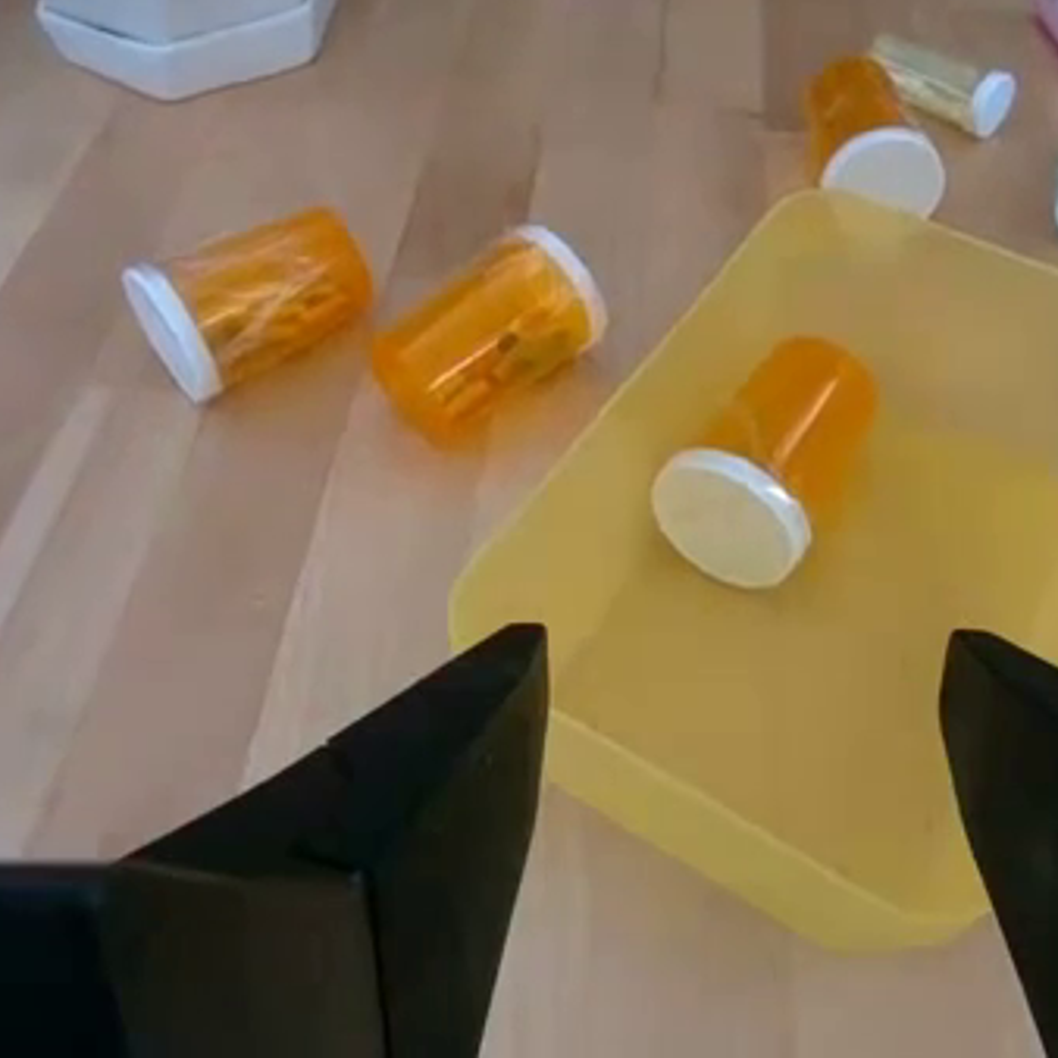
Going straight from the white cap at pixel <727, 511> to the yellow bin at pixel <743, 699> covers 5.2cm.
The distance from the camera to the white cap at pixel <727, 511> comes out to 27.7cm.
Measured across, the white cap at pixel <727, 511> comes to 4.5cm.
